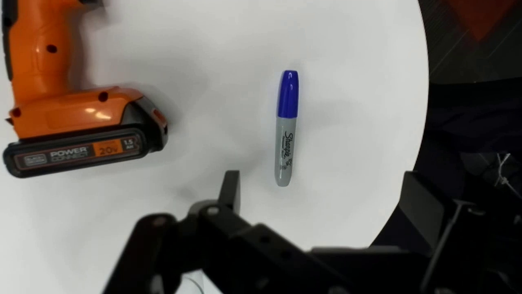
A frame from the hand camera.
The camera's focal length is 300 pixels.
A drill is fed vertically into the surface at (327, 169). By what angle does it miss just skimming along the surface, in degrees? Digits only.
90
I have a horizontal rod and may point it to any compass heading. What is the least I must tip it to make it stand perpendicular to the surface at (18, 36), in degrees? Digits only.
80
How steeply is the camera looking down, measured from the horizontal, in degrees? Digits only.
67
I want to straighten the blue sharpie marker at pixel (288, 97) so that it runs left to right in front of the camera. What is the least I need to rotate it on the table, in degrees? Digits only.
88
